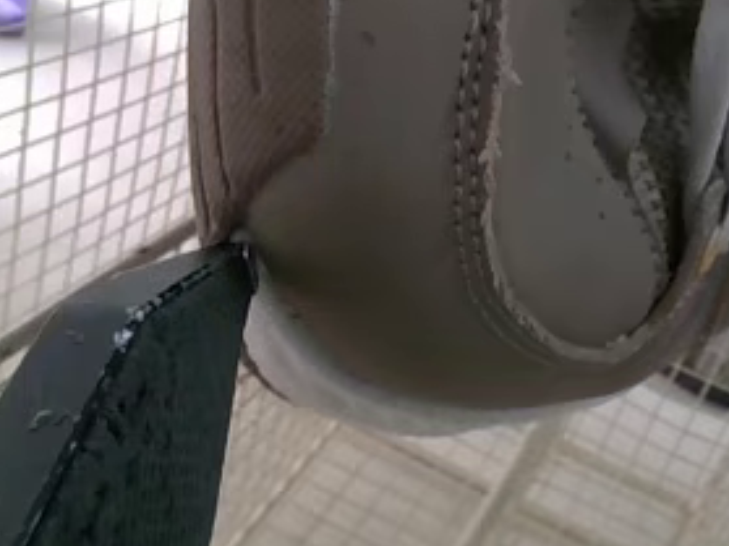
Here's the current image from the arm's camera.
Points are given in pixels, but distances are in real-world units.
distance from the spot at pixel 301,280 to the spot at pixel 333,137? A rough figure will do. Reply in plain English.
Straight-line distance, the spot at pixel 301,280 to the spot at pixel 333,137: 16 mm.

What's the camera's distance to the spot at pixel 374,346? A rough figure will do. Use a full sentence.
The spot at pixel 374,346 lies at roughly 101 mm from the camera.

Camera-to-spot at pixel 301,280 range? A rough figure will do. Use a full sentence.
The camera depth at the spot at pixel 301,280 is 100 mm.

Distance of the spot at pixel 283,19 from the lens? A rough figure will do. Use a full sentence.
Measured from the camera, the spot at pixel 283,19 is 91 mm away.

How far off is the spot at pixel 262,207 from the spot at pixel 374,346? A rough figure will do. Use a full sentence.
The 3D distance between the spot at pixel 374,346 and the spot at pixel 262,207 comes to 17 mm.

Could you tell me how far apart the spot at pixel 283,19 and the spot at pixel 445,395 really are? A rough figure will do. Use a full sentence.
From the spot at pixel 283,19 to the spot at pixel 445,395 it is 40 mm.

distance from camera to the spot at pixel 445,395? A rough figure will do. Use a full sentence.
From the lens, the spot at pixel 445,395 is about 103 mm away.

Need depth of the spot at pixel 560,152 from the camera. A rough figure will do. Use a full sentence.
The camera depth at the spot at pixel 560,152 is 97 mm.

